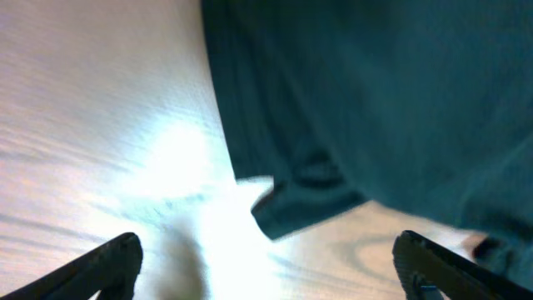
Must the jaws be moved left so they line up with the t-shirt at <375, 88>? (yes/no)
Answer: No.
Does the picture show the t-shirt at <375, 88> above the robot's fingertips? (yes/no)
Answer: Yes.
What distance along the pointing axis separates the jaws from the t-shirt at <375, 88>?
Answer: 15.5 cm.
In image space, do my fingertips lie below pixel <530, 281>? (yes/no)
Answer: No.
